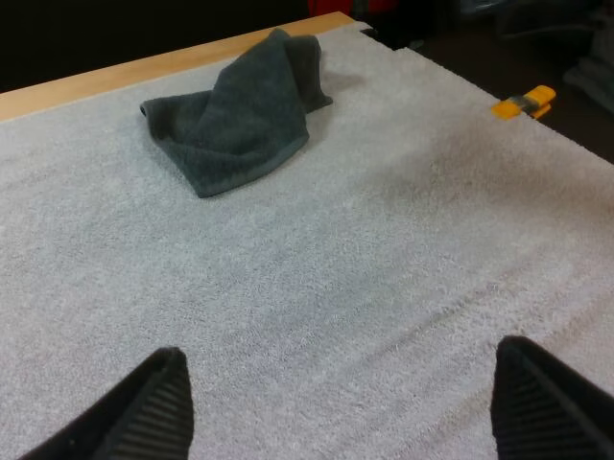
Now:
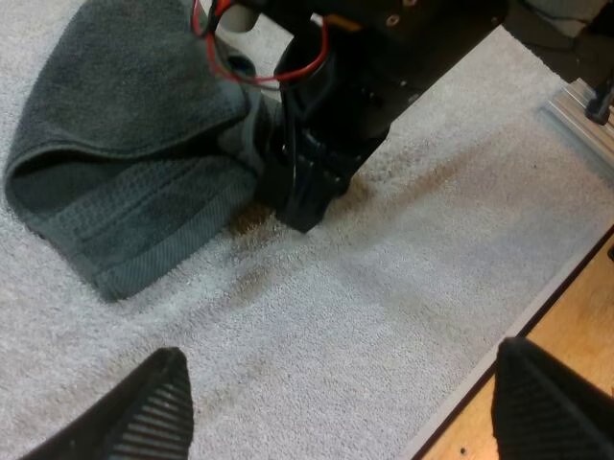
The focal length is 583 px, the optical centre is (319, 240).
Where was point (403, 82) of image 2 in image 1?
moved
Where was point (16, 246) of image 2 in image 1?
hidden
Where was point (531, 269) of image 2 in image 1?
out of view
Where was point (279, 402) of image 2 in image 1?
out of view
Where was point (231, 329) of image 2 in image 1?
out of view
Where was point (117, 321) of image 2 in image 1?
out of view
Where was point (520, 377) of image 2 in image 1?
on the gripper
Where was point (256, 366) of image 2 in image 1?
out of view
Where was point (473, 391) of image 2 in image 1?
out of view
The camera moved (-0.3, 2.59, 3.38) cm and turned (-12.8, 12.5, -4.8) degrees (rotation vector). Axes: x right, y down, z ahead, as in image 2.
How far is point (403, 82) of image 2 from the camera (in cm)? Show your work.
In image 1: it moved, so can't triangulate
Depth ~ 25.8 cm
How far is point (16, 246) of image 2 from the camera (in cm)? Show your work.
In image 1: hidden, so can't triangulate
Depth ~ 33.7 cm
